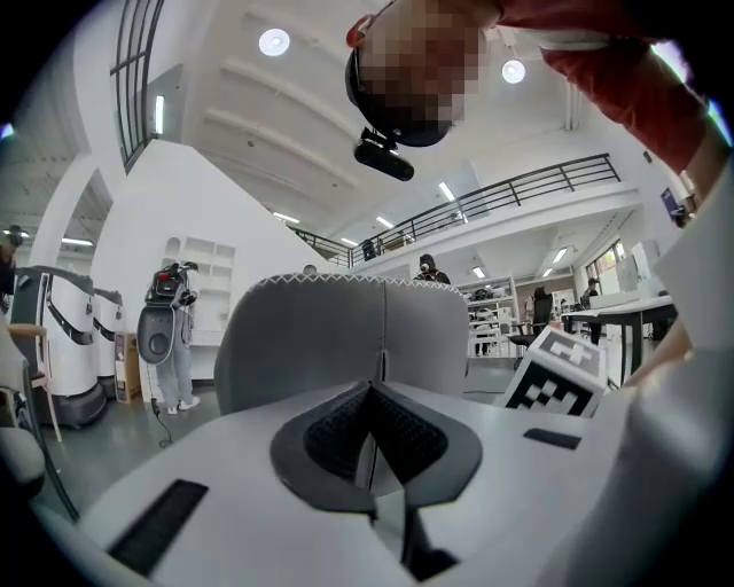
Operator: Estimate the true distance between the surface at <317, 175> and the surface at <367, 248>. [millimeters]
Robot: 2904 mm.
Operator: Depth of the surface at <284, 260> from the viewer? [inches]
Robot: 102.5 in.
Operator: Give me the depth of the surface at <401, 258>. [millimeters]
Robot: 4188 mm.
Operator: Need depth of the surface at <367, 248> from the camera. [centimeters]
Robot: 541.2 cm.
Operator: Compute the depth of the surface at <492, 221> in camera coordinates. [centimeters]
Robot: 272.4 cm.
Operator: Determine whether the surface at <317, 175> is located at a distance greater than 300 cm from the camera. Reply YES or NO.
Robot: YES.
